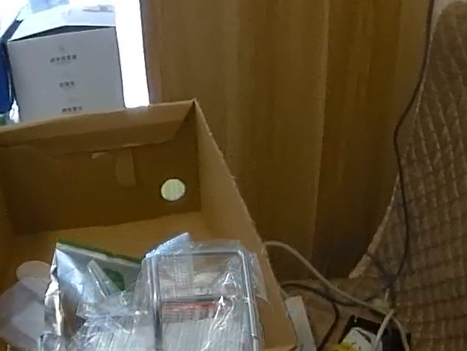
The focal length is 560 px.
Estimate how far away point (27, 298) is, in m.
0.478
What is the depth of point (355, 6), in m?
0.791
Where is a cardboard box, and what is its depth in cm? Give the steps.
Location: (66, 59)
Opposite edges: (10, 69), (119, 54)
Apparent size = sqrt((119 - 10)^2 + (69 - 54)^2) = 110 px
True size: about 12.9 cm
Distance = focal length * true size / apparent size = 560 * 12.9 / 110 = 65.7 cm
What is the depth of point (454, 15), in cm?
67.0
